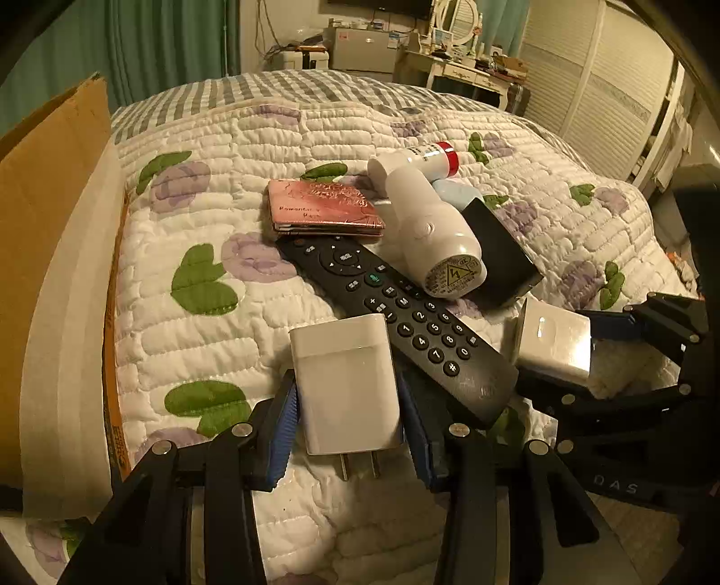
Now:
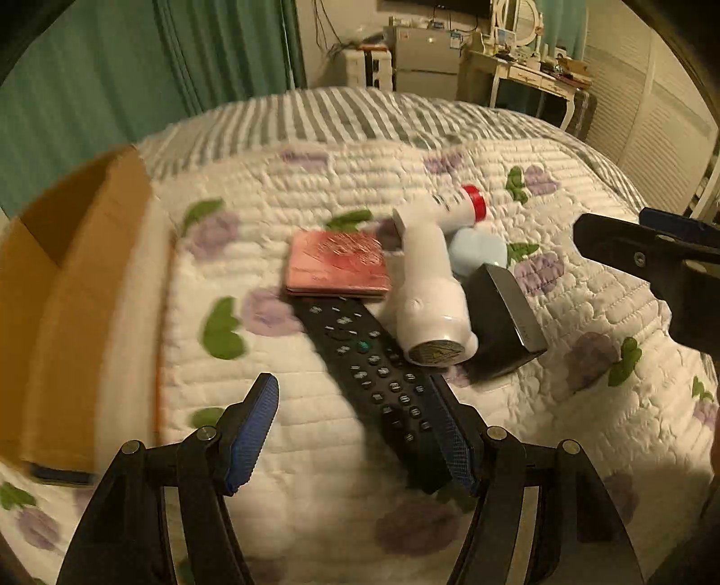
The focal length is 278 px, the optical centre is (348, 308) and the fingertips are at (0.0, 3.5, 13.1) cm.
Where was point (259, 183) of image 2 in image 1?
[230, 136]
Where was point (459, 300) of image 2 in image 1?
[463, 224]
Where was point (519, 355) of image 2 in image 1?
[523, 280]
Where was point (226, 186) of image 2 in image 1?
[192, 139]
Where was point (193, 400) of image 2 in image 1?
[165, 375]
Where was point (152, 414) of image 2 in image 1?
[107, 402]
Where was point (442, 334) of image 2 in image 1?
[460, 249]
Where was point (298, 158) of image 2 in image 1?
[272, 113]
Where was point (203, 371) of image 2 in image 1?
[177, 334]
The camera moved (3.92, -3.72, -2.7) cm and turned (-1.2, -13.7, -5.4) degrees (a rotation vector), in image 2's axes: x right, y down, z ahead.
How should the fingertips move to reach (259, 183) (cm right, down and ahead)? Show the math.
In image 1: (230, 136)
Lens distortion: too large to triangulate
Depth ≈ 20.8 cm
Right of the camera ≈ -7.4 cm
Down from the camera ≈ -10.4 cm
Offset = (right, down, depth) - fingertips = (-7.4, -10.4, 20.8) - (0.0, 3.5, 13.1) = (-7.4, -13.9, 7.7) cm
Between the fingers? no
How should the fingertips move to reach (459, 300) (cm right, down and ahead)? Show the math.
In image 1: (463, 224)
Lens distortion: too large to triangulate
Depth ≈ 14.8 cm
Right of the camera ≈ 6.2 cm
Down from the camera ≈ -0.5 cm
Offset = (right, down, depth) - fingertips = (6.2, -0.5, 14.8) - (0.0, 3.5, 13.1) = (6.2, -4.0, 1.7) cm
Between the fingers? no
